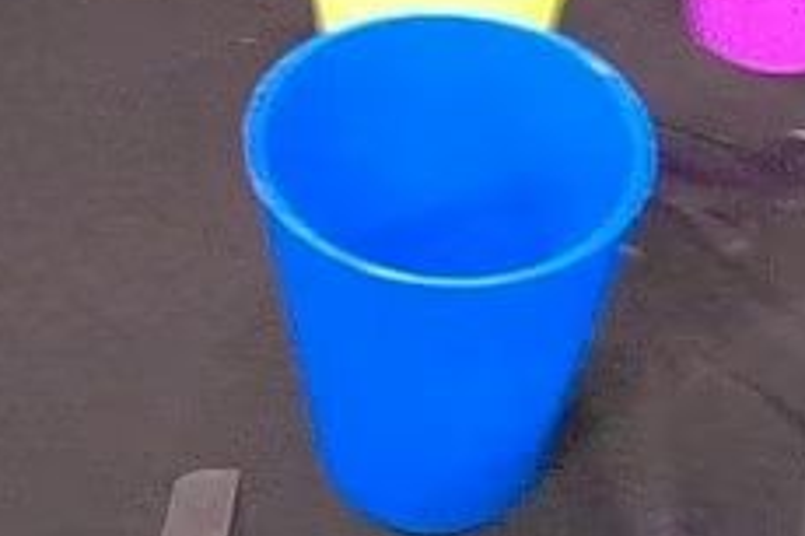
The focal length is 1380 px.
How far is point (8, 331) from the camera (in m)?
0.286
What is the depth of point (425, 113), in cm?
25.3
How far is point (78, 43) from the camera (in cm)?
35.9
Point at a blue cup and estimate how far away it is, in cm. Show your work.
Pixel: (449, 166)
Edges: (418, 16), (533, 482)
Size in the image = √((533 - 418)² + (482 - 16)²) = 480 px
Physical size ≈ 8.7 cm
Depth = focal length × physical size / size in the image = 1380 × 8.7 / 480 = 25.0 cm
